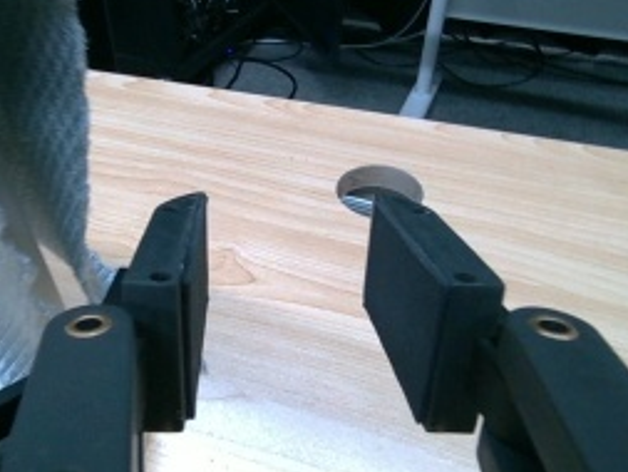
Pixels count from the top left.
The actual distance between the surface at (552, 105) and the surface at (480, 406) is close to sixty-six inches.
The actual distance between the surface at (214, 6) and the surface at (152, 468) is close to sixty-six inches.
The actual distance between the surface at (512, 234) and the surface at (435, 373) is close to nine inches.
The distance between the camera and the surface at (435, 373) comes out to three inches.
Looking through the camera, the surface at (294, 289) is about eleven inches away.
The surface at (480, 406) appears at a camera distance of three inches.
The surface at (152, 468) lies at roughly eight inches from the camera.
